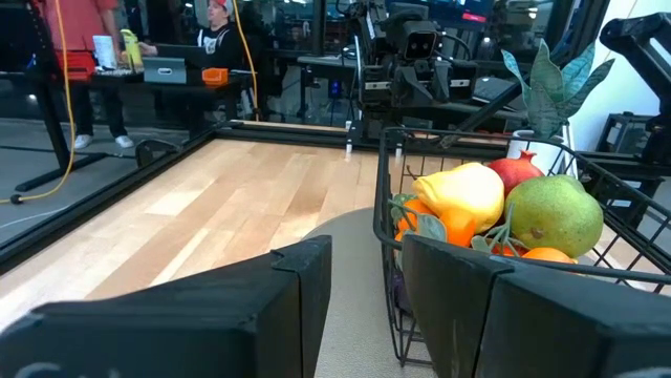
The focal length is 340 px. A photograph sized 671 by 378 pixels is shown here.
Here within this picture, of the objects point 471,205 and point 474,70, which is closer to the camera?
point 471,205

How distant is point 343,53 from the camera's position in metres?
1.278

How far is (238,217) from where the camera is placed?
18.61 inches

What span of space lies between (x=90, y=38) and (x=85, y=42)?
4.9 centimetres

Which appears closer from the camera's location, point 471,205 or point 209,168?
point 471,205

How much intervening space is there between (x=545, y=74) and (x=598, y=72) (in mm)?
76

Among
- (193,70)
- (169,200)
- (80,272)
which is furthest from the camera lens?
(193,70)

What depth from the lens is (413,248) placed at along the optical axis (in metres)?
0.100

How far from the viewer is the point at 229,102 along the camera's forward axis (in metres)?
2.278

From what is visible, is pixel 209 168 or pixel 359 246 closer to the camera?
pixel 359 246

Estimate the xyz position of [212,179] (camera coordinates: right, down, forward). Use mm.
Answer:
(-217, -24, 584)

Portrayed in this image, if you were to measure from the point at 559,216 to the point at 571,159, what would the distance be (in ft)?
1.297

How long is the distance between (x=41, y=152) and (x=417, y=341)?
3.602 metres

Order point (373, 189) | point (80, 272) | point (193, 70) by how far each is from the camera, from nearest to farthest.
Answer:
point (80, 272), point (373, 189), point (193, 70)

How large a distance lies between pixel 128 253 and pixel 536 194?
43.8 centimetres

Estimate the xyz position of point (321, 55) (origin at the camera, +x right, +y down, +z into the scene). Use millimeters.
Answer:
(-64, -518, 1276)

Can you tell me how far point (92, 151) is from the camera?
286.1 centimetres

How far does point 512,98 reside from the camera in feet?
2.854

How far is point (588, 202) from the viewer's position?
1.017 feet

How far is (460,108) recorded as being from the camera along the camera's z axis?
95.5 centimetres

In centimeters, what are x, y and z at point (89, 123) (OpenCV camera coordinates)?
(-209.9, -58.6, 283.3)

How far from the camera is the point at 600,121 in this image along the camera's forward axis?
10.212 feet

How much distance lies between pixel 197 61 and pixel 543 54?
1.998m
